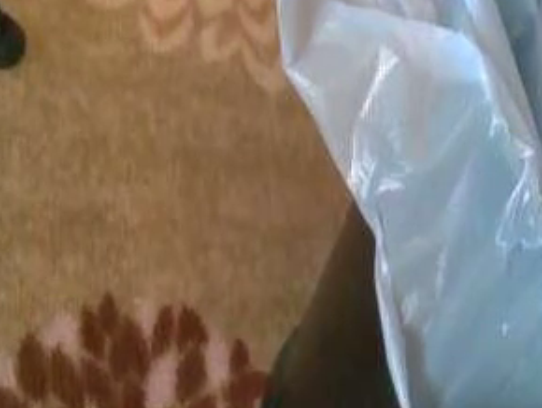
- Which of the two, the surface at (219, 30) or the surface at (146, 193), is further from the camera?
- the surface at (219, 30)
- How much is the distance from the surface at (83, 328) to the surface at (303, 14)?
- 10.1 in
- Depth estimate for the surface at (421, 240), please.
- 7.8 in
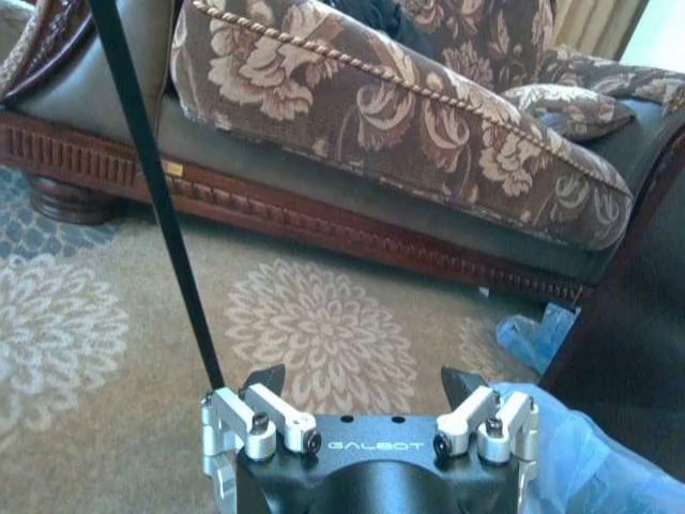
- Which of the two, the surface at (573, 65) or the surface at (140, 65), is further from the camera?
- the surface at (573, 65)
- How much is the distance from the surface at (74, 91) to the surface at (573, 65)?
- 67.4 in
- Depth estimate for the surface at (628, 401), please.
- 34.3 in
